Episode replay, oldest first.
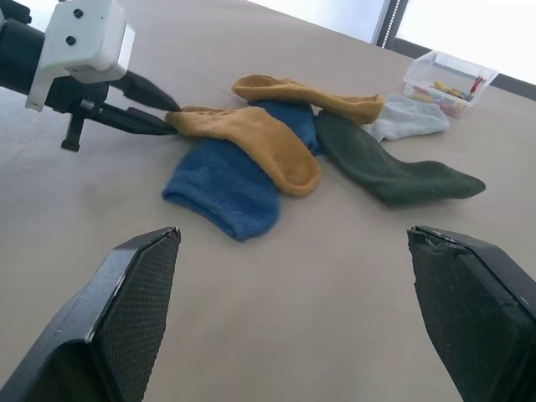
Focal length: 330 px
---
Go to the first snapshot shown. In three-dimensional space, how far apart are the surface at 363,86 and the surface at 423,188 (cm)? about 25.3 cm
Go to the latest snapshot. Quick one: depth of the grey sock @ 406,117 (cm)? about 40.5 cm
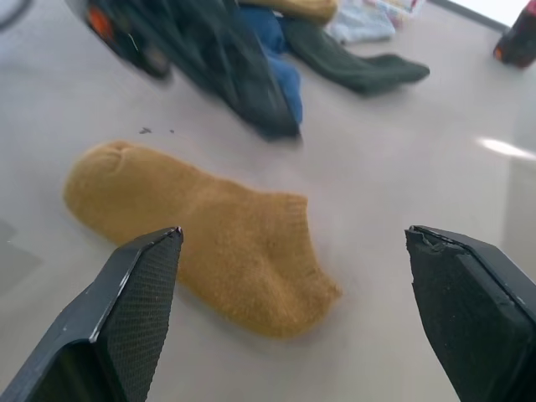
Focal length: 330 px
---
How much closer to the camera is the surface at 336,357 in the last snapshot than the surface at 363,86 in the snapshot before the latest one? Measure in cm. 32.6 cm
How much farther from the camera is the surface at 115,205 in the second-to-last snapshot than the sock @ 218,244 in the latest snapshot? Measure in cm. 6.8 cm
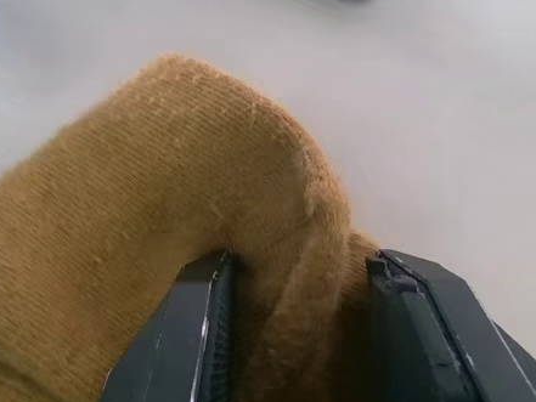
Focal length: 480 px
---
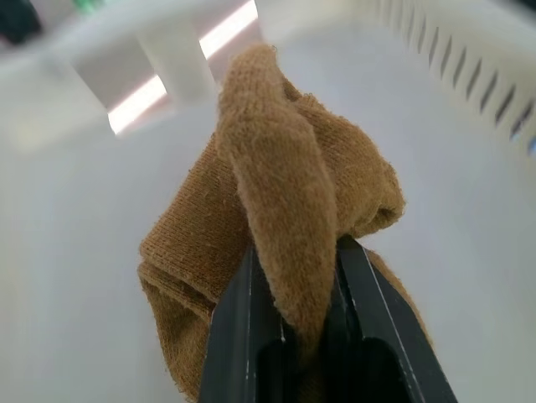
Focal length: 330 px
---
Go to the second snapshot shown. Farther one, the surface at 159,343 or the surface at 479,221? the surface at 479,221
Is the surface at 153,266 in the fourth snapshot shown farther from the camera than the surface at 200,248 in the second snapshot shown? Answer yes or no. no
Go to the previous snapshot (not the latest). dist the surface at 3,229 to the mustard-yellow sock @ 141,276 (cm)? about 2.5 cm
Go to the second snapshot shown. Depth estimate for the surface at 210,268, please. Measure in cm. about 17.9 cm
